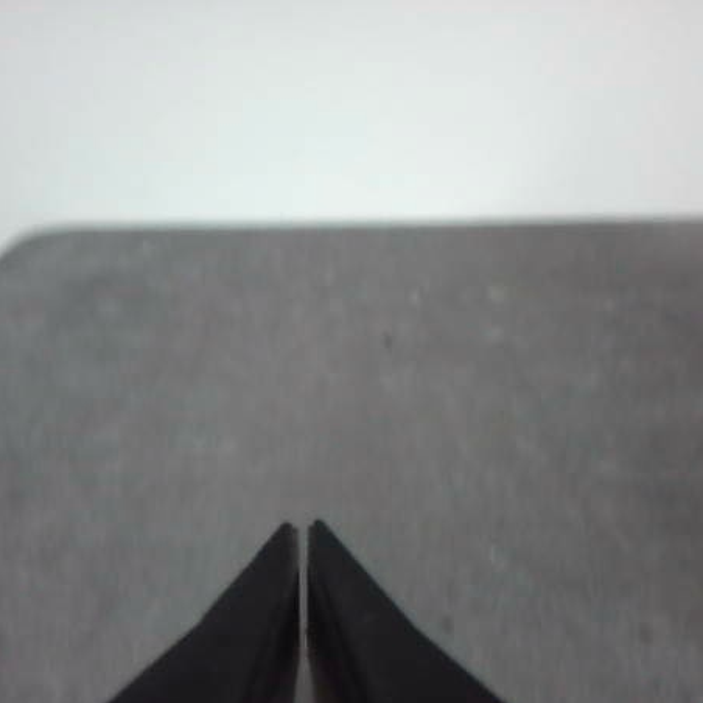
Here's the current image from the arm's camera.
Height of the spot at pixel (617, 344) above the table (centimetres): 0.0
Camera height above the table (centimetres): 21.8
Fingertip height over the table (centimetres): 13.2
